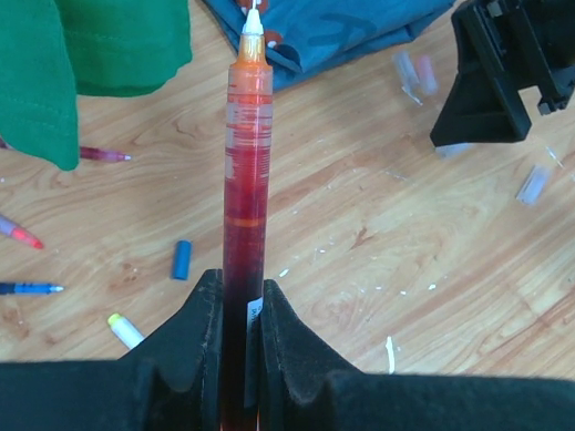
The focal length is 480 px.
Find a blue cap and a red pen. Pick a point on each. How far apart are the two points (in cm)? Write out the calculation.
Blue cap: at (183, 248), depth: about 38.0 cm
Red pen: at (91, 154), depth: about 39.9 cm
Gap across the image: about 11.1 cm
Depth gap = 39.9 - 38.0 = 1.9 cm
Straight-line distance = sqrt(gap across the image^2 + depth gap^2) = sqrt(11.1^2 + 1.9^2) = 11.3 cm
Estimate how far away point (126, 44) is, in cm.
18.4
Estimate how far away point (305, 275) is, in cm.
39.0
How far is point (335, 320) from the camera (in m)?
0.380
